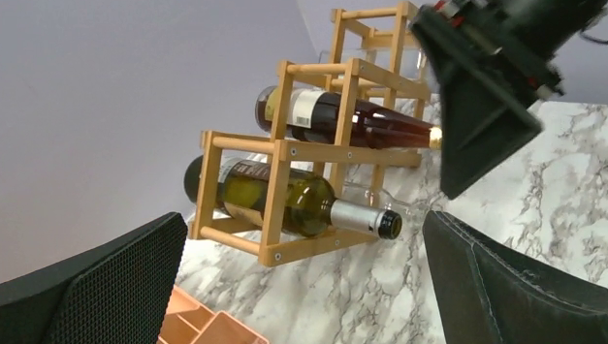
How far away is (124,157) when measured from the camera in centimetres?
67.7

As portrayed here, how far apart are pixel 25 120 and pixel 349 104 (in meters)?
0.425

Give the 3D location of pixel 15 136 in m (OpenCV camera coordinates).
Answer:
(-0.375, -0.047, 0.559)

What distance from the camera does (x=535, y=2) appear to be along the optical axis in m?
0.248

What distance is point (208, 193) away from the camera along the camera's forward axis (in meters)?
0.480

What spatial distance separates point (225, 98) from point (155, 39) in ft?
0.561

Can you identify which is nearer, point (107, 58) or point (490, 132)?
point (490, 132)

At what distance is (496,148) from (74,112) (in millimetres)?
572

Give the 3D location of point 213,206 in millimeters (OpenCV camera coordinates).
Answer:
(-103, 40, 489)

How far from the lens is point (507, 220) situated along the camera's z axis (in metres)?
0.531

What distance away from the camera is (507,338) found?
3.35 inches

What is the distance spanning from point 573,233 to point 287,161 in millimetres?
356

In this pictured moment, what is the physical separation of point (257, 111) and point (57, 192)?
0.306 meters

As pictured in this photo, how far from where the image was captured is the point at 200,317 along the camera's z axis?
54.7 centimetres

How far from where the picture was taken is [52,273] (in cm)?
9.3

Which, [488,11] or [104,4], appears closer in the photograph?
[488,11]

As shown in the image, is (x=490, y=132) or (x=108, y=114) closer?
(x=490, y=132)

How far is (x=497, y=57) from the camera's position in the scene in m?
0.263

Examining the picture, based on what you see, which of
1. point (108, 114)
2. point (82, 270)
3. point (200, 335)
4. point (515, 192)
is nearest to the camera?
point (82, 270)

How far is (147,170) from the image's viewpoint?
71.2 centimetres

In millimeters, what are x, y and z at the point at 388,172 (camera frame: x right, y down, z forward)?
(138, 2, 681)

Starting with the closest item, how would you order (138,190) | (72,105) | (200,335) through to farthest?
1. (200,335)
2. (72,105)
3. (138,190)

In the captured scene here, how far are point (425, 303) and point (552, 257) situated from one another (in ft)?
0.513
